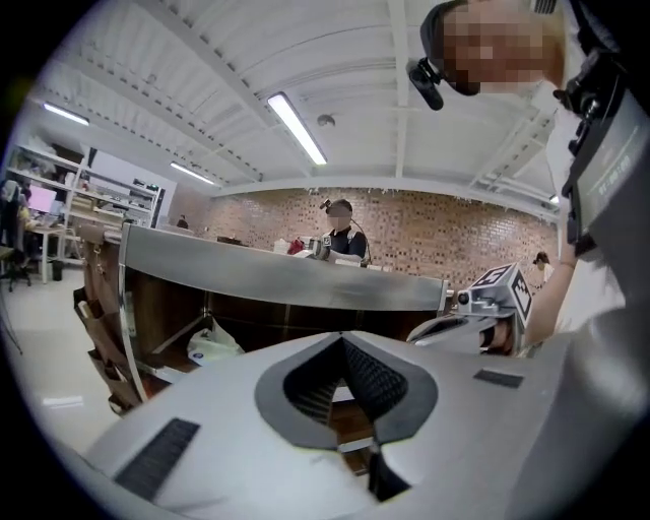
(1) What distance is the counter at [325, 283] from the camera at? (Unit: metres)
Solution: About 0.26 metres.
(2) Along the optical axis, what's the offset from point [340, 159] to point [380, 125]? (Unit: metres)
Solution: About -0.81 metres.
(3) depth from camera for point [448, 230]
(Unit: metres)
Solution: About 1.88 metres.
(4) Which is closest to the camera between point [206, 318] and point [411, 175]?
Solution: Point [206, 318].
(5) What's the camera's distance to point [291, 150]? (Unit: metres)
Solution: About 2.03 metres.
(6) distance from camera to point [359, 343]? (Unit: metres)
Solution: About 0.09 metres.
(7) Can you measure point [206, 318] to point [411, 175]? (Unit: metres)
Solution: About 2.90 metres.
